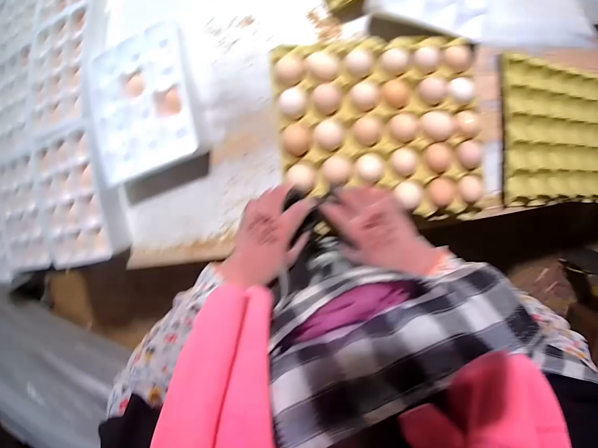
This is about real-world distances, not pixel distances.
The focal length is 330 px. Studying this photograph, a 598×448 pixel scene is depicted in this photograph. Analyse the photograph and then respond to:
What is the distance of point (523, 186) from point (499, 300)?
39.8 cm

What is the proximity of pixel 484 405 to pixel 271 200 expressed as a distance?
0.322 meters

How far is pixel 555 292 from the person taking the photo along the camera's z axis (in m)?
1.281

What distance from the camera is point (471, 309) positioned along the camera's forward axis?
19.3 centimetres

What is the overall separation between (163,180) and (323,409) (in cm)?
48.9

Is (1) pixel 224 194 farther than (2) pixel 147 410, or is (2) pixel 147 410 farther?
(1) pixel 224 194

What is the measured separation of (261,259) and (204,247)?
0.232 meters

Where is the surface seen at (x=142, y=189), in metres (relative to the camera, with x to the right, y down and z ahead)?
(-0.290, -0.059, 0.548)

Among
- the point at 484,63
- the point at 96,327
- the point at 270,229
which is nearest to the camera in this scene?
the point at 270,229

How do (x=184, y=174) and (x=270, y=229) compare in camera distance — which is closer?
(x=270, y=229)

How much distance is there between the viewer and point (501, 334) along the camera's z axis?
17.5 centimetres

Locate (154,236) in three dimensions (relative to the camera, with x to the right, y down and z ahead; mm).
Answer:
(-274, 25, 573)

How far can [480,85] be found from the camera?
0.474 metres

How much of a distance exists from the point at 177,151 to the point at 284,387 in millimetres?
400

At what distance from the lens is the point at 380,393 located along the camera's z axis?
165 mm

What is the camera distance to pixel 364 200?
0.389 metres

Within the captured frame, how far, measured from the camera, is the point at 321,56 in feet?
1.342

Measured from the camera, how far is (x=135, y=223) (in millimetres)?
574

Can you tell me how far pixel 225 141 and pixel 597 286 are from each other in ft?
6.613

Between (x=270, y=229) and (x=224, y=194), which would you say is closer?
(x=270, y=229)

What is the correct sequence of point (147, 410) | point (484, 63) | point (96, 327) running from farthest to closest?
point (96, 327) → point (484, 63) → point (147, 410)

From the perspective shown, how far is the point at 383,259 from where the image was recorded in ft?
1.179

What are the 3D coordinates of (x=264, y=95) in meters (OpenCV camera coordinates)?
(-0.061, -0.207, 0.502)
